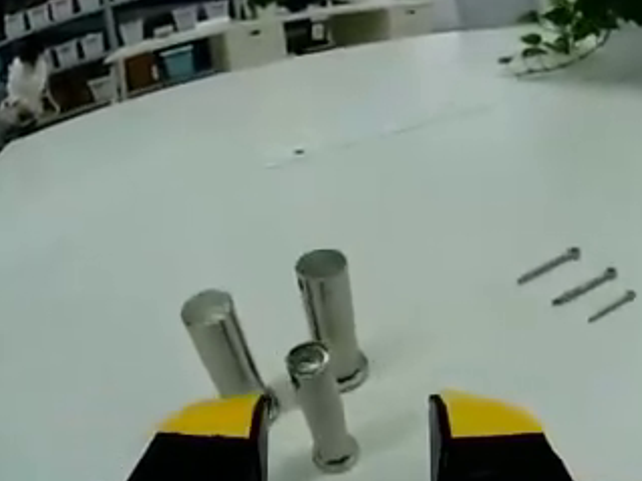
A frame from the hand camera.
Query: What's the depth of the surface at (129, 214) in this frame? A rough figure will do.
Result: 0.36 m
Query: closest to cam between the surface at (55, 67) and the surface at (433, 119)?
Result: The surface at (433, 119)
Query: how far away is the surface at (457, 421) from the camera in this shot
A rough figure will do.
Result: 0.09 m
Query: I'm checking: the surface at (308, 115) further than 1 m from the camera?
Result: No
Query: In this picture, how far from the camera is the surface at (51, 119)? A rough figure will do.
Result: 3.40 m
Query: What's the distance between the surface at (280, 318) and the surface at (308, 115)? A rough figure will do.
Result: 0.36 m
